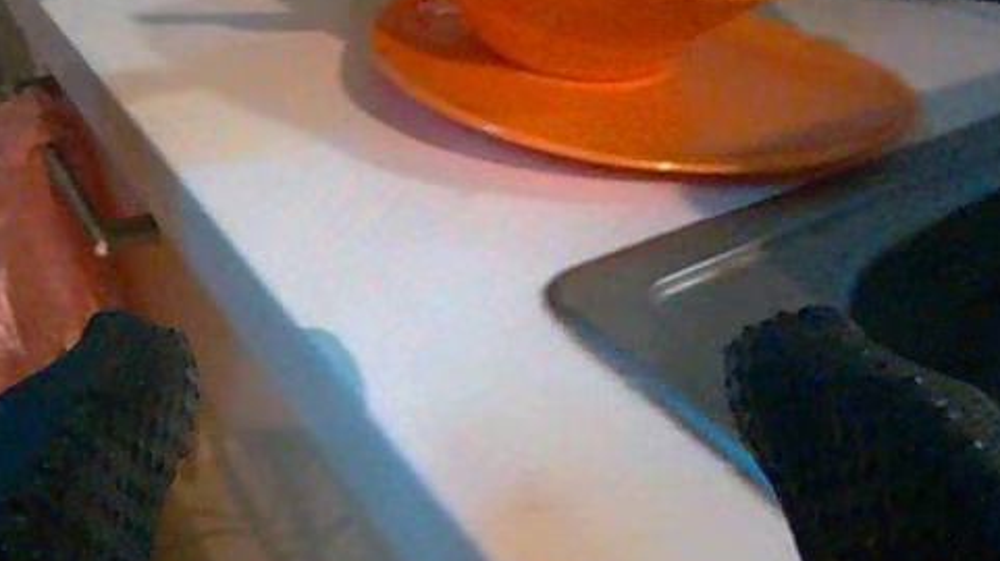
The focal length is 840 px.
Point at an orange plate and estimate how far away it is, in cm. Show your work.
Position in the image: (834, 109)
Opposite edges: (380, 68), (917, 112)
Size in pixels = √((917 - 380)² + (112 - 68)²) = 539 px
Physical size ≈ 21.5 cm
Depth = focal length × physical size / size in pixels = 840 × 21.5 / 539 = 33.5 cm
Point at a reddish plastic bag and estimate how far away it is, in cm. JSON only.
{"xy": [7, 283], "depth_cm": 43.4}
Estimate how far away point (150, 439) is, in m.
0.09
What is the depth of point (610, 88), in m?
0.35
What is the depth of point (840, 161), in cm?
31.8
